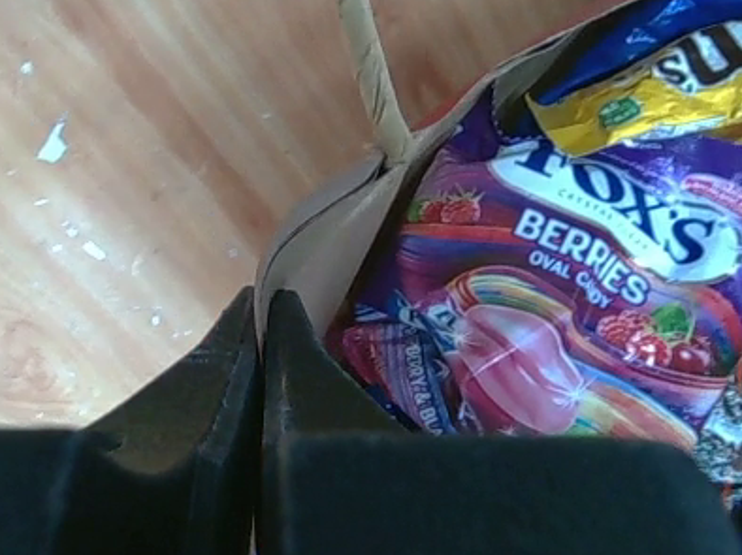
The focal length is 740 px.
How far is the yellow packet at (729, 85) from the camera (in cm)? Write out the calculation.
Real span ≈ 3.2 cm
Edges: (709, 26), (741, 121)
Span in the image = √((741 − 709)² + (121 − 26)²) = 100 px
Distance = focal length × real span / span in the image = 740 × 3.2 / 100 = 23.7 cm
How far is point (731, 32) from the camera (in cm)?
23.0
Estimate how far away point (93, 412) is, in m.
0.290
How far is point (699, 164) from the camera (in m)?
0.238
